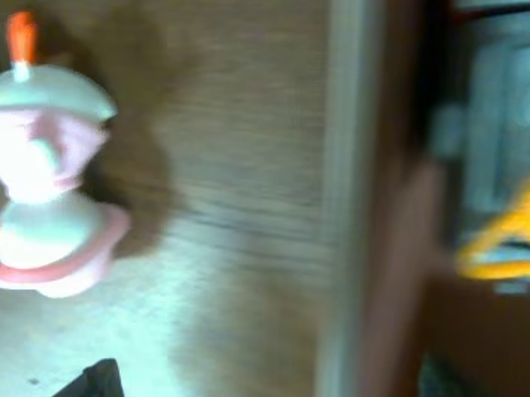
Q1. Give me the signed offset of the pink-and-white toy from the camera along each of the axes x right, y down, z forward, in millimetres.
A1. [-90, -41, 205]

